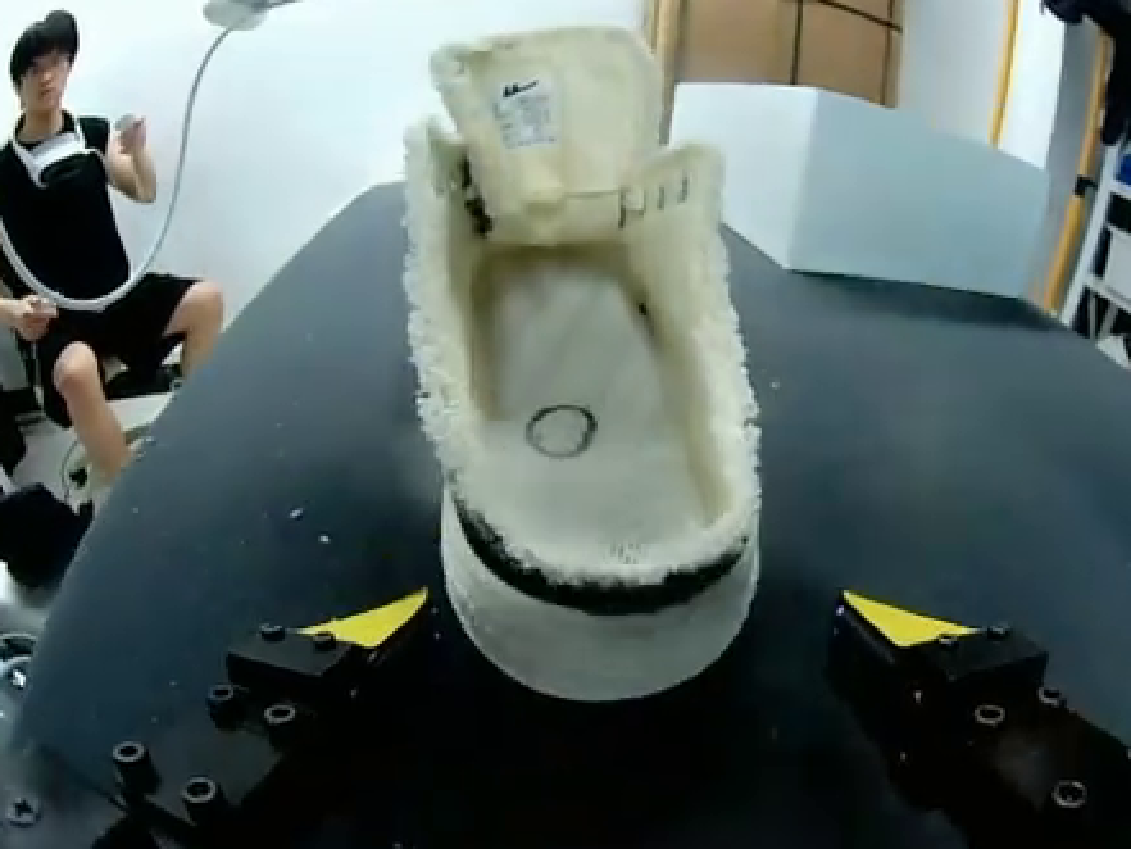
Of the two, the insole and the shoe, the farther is the shoe.
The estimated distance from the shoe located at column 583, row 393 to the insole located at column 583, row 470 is 1.7 inches.
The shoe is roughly 2.9 inches across.
